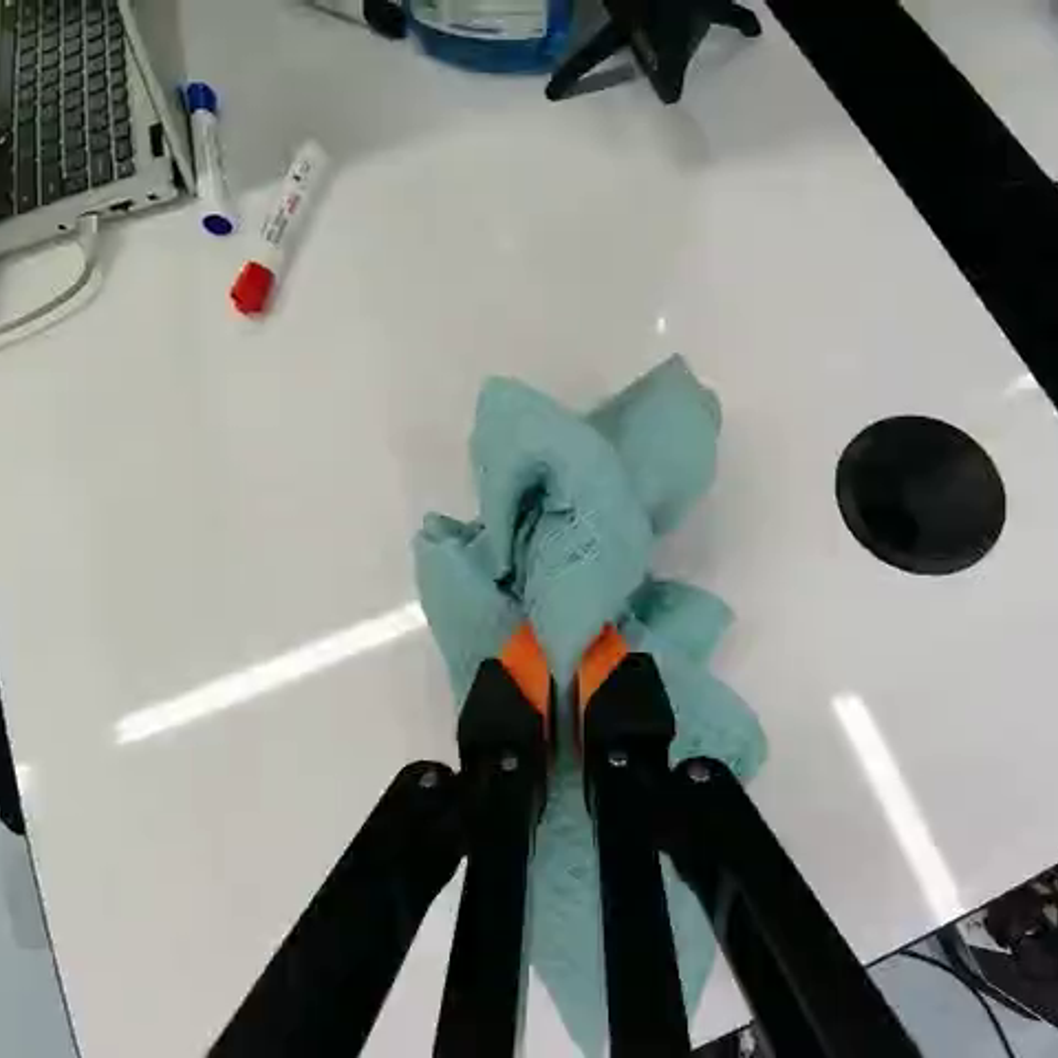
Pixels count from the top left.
open gripper how much for the round black disc? Answer: I'd estimate 0.090 m.
I'd like the distance from the camera to the blue bottle. Answer: I'd estimate 0.329 m.
The round black disc is how far from the camera? Answer: It's 0.283 m away.
Say which is nearer to the lens: the towel or the black stand. Answer: Should be the towel.
